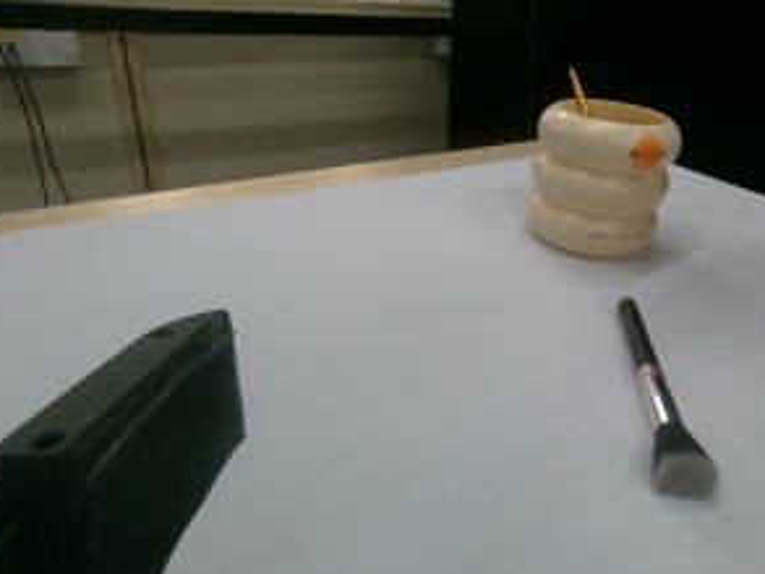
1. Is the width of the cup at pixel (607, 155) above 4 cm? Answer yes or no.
Yes
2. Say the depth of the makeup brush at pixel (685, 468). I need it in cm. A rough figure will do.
22 cm
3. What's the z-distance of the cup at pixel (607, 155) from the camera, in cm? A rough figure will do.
37 cm
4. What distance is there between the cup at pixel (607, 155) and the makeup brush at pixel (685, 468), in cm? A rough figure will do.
22 cm
